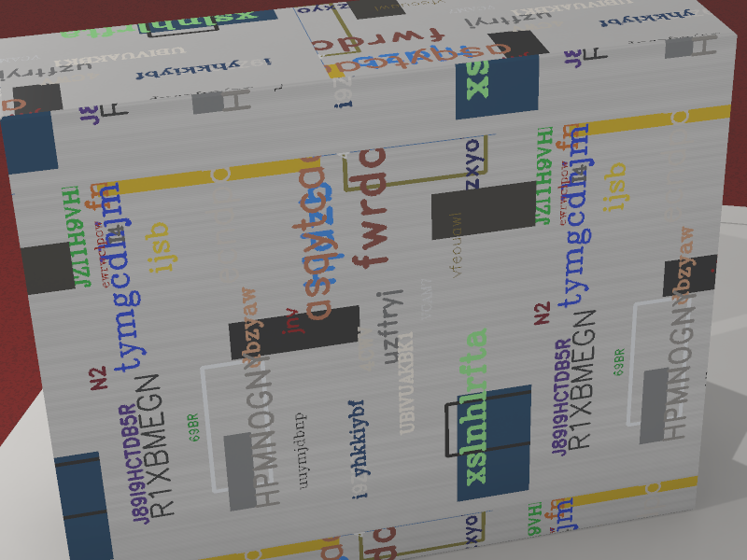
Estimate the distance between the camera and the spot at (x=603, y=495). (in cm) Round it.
around 51 cm
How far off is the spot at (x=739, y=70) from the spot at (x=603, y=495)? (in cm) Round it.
around 127 cm
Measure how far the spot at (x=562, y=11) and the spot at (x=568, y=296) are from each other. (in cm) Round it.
around 8 cm
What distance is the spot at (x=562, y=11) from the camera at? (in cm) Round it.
around 46 cm
